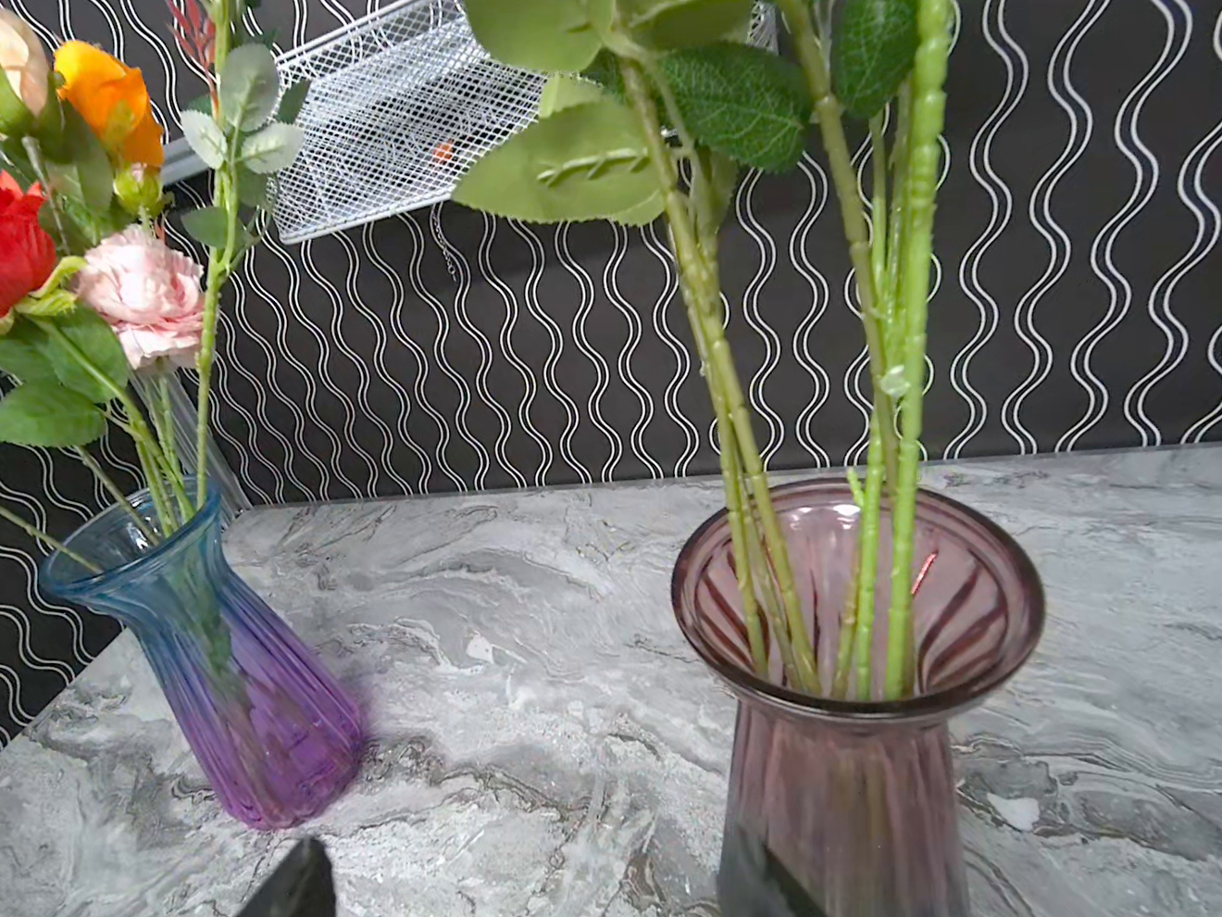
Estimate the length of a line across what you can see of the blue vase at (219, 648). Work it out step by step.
Actual size ≈ 23.2 cm
Edges: (104, 511), (340, 793)
Size in pixels = √((340 - 104)² + (793 - 511)²) = 368 px
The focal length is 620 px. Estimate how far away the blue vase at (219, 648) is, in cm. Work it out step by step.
Distance = focal length × actual size / size in pixels = 620 × 23.2 / 368 = 39.1 cm
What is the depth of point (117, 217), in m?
0.40
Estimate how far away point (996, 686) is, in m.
0.15
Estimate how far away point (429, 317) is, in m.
0.68
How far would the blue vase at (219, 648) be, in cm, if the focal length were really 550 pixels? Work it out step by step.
Distance = focal length × actual size / size in pixels = 550 × 23.2 / 368 = 34.7 cm
